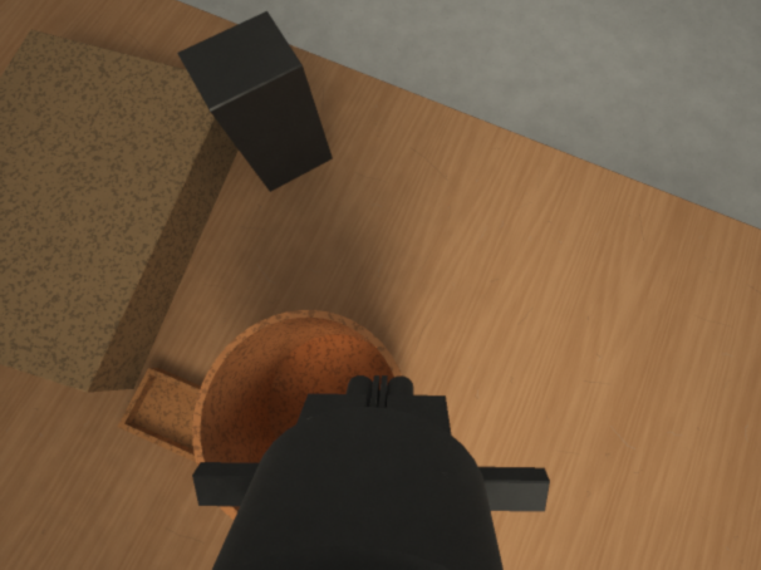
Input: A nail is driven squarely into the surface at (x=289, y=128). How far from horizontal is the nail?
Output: 0 degrees
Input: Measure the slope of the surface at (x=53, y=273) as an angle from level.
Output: 0 degrees
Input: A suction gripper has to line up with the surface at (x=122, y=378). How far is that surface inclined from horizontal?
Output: 90 degrees
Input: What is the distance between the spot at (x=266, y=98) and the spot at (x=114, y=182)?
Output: 13cm
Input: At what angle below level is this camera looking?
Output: 78 degrees
